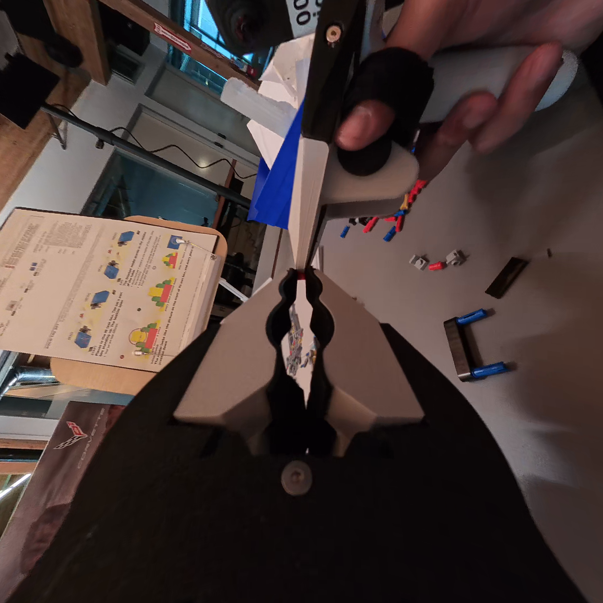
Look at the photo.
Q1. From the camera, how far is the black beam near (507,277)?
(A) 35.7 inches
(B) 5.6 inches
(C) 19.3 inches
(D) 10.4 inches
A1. (B) 5.6 inches

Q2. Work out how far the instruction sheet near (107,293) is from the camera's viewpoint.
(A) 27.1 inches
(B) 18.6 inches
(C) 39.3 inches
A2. (B) 18.6 inches

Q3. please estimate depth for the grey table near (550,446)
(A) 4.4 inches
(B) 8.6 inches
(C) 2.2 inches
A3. (A) 4.4 inches

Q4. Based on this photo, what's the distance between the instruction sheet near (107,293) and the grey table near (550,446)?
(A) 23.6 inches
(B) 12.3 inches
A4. (A) 23.6 inches

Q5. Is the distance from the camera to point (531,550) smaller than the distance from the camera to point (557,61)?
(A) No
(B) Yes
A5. (B) Yes

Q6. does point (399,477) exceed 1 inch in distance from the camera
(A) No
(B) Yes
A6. (B) Yes

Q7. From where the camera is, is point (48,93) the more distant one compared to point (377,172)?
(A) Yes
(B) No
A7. (A) Yes

